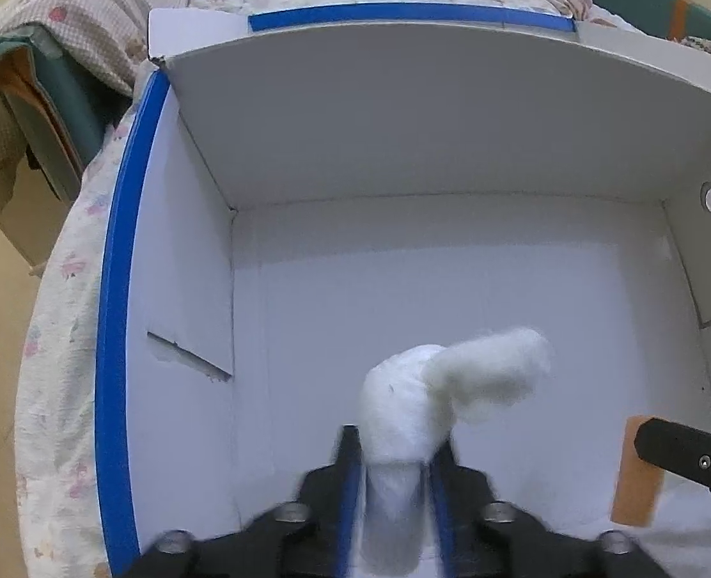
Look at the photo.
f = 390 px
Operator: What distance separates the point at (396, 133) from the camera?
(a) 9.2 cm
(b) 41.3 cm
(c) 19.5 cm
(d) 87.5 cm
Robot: c
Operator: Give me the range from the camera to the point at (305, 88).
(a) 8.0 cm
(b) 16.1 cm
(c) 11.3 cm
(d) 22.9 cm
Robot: b
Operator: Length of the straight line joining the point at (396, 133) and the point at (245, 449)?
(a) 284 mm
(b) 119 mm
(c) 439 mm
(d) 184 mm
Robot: d
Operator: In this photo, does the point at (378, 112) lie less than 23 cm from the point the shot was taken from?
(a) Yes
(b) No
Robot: a
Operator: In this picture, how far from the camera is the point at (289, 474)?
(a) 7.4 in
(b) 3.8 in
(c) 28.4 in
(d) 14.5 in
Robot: a
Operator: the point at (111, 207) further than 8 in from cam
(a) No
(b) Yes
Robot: a
